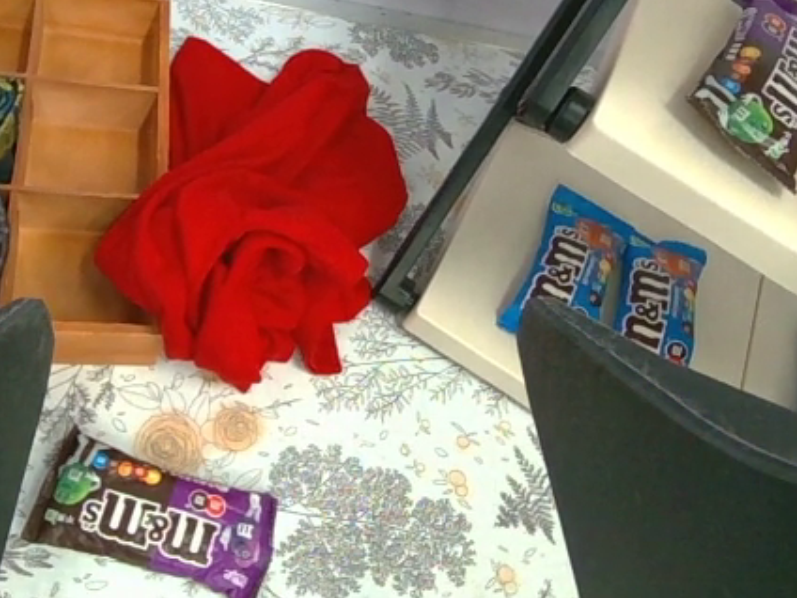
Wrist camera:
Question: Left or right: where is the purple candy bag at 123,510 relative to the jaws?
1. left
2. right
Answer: 1

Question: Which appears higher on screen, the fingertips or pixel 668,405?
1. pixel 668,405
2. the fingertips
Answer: 2

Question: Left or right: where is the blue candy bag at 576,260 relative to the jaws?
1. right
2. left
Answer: 1

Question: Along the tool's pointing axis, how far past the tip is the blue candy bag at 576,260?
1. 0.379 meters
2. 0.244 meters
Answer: 2

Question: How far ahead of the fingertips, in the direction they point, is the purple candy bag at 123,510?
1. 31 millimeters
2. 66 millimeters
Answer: 2

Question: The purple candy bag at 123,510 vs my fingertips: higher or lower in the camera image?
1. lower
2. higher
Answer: 1

